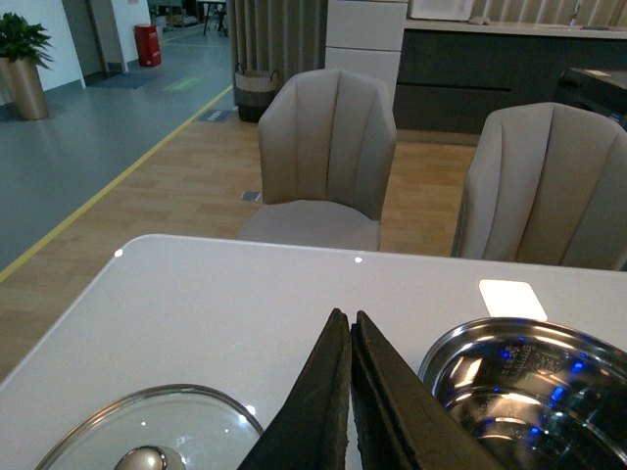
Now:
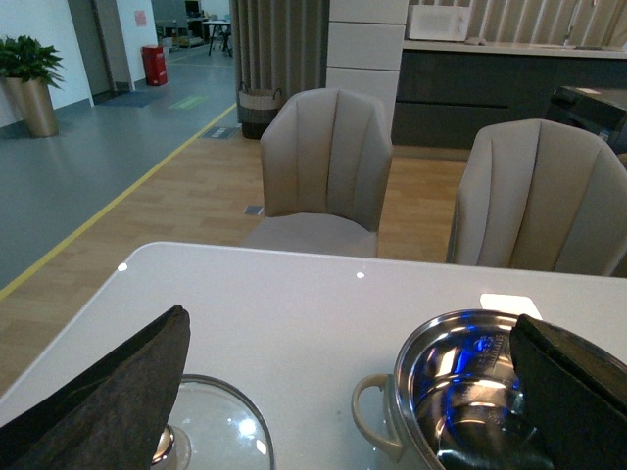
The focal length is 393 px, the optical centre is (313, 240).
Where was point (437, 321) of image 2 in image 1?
[462, 329]
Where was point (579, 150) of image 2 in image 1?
[594, 135]
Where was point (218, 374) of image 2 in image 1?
[216, 381]
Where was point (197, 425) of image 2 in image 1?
[193, 445]
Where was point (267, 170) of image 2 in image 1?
[266, 156]
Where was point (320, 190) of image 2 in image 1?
[321, 176]
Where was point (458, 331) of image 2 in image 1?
[484, 340]
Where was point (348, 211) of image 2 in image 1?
[349, 199]
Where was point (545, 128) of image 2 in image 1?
[558, 112]
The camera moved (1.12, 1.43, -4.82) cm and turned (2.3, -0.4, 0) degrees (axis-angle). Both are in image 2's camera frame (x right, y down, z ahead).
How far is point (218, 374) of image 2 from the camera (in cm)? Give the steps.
Match in image 1: (216, 381)
Lens distortion: small
With the camera's turn undone = (216, 381) rotated by (-2.3, 0.4, 0) degrees = (217, 399)
Shift in y = 399 − 374 = 25 px
Pixels from centre = 399 − 240 = 159 px
Depth = (focal length × move down − pixels from centre × move ahead) / shift = (393 × 1.43 − 159 × (-4.82)) / 25 = (561.99 − (-766.38)) / 25 = 1328.37 / 25 = 53.1 cm
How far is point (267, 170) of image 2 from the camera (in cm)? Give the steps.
Match in image 1: (266, 156)
Lens distortion: small
With the camera's turn undone = (266, 156) rotated by (-2.3, 0.4, 0) degrees = (269, 172)
Shift in x = 269 − 267 = 2 px, too small to triangulate
Depth by eye ≈ 141.5 cm
